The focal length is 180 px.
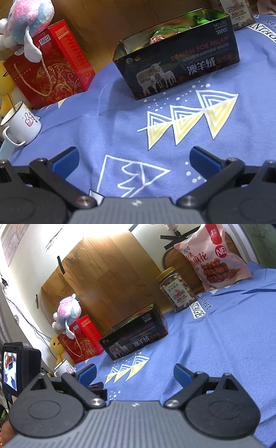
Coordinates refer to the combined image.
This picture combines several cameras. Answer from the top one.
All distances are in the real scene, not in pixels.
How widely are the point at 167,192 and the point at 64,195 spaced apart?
12.4 centimetres

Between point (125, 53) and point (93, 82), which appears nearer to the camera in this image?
point (125, 53)

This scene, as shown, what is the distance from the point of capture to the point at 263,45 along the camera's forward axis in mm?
238

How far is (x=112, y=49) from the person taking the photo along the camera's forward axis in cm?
48.8

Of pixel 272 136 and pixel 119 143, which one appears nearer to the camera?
pixel 272 136

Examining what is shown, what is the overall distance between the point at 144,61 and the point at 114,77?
14.8 centimetres

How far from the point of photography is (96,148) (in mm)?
248

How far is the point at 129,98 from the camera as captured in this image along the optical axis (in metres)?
0.31

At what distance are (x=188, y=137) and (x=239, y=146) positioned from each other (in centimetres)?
6.1

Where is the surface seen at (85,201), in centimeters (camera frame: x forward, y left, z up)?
(6.2, 2.1, -3.6)

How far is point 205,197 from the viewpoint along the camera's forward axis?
6.2 centimetres

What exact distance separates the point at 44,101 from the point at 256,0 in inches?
26.73

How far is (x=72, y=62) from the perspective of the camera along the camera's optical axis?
39.9 cm

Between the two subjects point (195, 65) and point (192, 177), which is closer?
point (192, 177)

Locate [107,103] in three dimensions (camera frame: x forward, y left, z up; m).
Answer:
(0.325, 0.057, 0.017)

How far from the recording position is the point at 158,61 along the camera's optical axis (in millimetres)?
254

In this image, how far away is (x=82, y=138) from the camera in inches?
10.92
